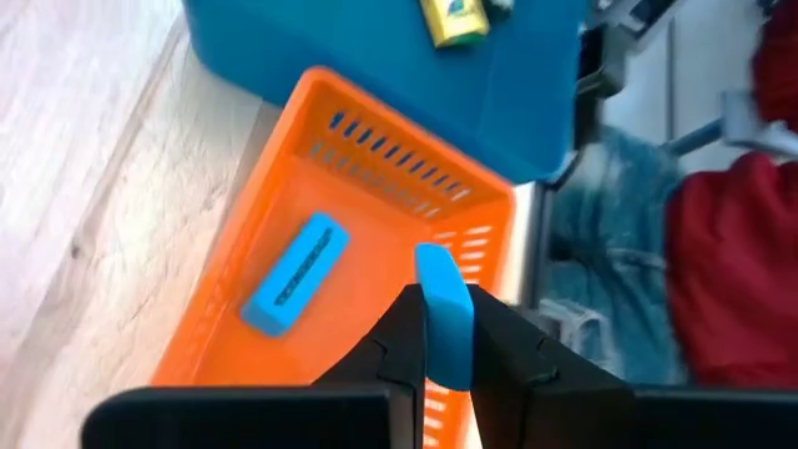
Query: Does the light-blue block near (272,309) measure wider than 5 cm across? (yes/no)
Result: No
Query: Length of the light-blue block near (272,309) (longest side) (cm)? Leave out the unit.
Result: 5.8
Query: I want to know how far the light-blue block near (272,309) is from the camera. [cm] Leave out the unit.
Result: 17.2
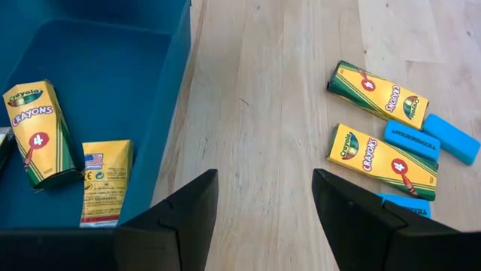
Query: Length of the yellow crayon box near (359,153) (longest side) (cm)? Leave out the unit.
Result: 9.8
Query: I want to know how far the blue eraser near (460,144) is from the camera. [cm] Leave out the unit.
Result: 23.0
